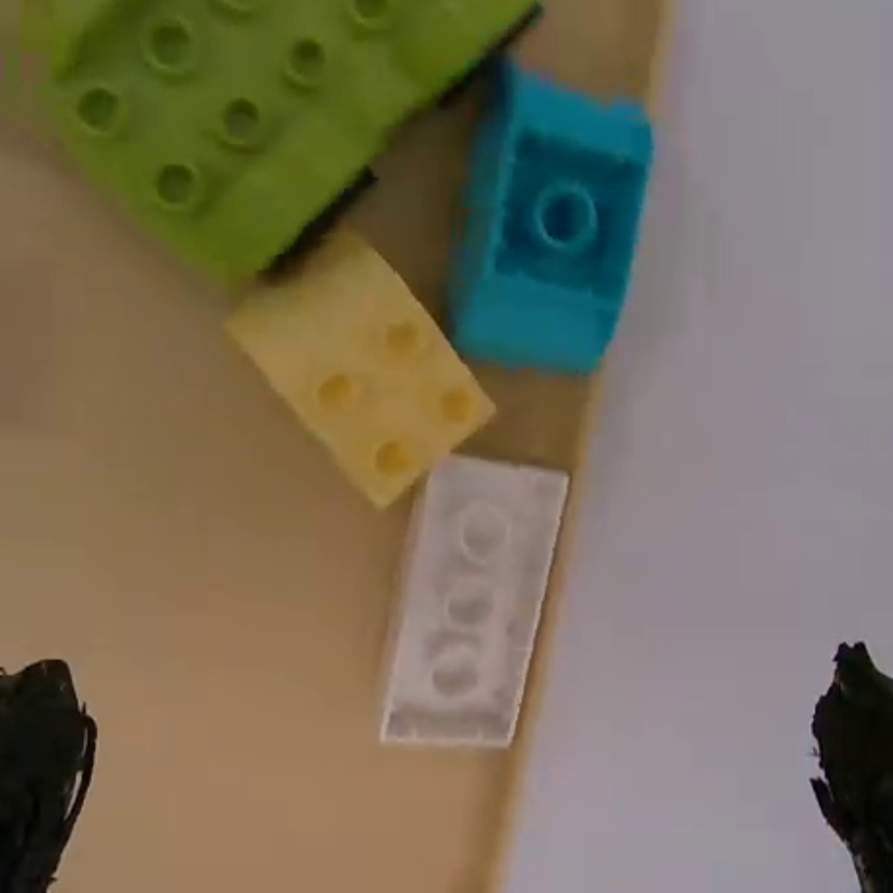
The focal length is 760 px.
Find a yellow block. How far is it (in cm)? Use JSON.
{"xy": [360, 368], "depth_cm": 14.5}
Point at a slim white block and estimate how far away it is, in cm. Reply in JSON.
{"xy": [473, 604], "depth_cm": 16.9}
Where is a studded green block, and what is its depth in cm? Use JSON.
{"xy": [224, 106], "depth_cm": 13.0}
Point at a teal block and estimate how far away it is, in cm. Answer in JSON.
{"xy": [551, 224], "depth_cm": 15.5}
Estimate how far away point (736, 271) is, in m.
0.195
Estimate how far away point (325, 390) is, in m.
0.144
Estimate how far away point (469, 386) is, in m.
0.153
